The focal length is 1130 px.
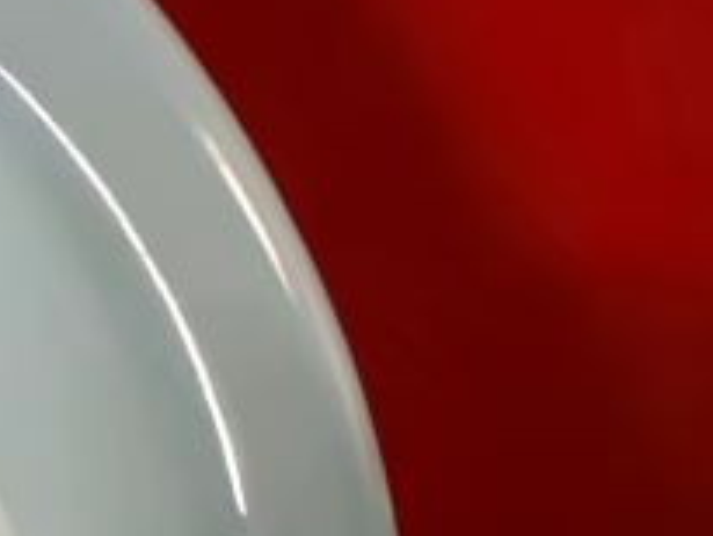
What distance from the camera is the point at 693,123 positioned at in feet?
0.32

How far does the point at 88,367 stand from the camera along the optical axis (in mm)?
96

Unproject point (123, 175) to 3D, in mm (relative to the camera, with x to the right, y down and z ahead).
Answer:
(-19, -7, 95)

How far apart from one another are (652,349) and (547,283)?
11 mm

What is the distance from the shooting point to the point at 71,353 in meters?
0.10

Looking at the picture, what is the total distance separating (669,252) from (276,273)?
1.36 inches

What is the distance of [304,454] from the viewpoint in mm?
95

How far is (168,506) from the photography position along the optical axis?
0.10 meters

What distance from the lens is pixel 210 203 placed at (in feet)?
0.31

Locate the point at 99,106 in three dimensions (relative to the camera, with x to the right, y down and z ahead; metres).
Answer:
(-0.021, -0.013, 0.094)

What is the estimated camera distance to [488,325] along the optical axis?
10.0cm

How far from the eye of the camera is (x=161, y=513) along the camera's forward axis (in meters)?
0.10

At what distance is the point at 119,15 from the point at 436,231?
0.105 ft

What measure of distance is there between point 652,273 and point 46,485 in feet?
0.18

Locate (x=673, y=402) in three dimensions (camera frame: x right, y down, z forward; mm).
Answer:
(28, 12, 100)

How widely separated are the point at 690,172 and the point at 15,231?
58mm

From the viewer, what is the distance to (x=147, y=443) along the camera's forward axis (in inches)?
3.79
